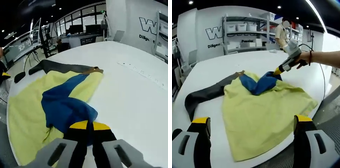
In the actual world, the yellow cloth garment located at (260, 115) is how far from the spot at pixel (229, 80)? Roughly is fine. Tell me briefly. About 290 mm apart.
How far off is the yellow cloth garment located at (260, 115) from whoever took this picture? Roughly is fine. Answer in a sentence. The yellow cloth garment located at (260, 115) sits about 235 mm away.
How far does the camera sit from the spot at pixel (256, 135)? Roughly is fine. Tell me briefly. Somewhere near 170 mm.
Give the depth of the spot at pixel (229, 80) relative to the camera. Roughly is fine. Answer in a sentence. It's roughly 424 mm from the lens.
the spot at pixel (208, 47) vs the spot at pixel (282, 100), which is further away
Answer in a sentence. I think the spot at pixel (208, 47).
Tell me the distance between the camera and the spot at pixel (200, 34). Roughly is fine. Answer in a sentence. It's about 1422 mm away.
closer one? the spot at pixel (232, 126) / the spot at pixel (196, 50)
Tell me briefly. the spot at pixel (232, 126)
